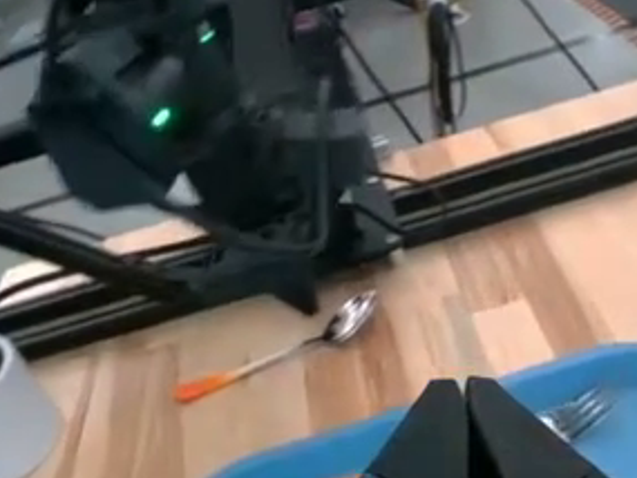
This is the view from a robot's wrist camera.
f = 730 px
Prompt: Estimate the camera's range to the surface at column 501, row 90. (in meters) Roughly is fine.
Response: Roughly 2.77m.

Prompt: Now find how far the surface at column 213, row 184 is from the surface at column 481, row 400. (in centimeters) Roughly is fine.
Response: Roughly 36cm.

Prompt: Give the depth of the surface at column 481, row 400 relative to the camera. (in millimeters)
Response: Roughly 93mm.

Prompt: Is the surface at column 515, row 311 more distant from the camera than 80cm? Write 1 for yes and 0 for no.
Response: 0

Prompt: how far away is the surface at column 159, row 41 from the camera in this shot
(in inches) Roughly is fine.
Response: Roughly 15in.

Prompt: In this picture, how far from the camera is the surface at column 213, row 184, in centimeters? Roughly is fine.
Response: Roughly 44cm.

